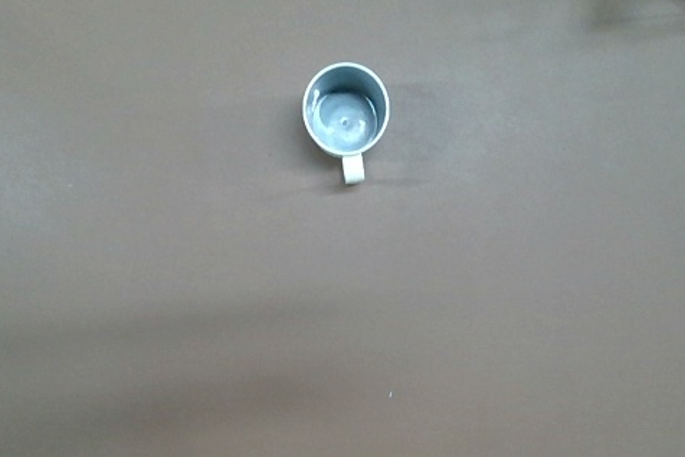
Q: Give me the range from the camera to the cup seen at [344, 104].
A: 60.1 centimeters
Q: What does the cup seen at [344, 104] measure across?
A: 9.0 centimeters
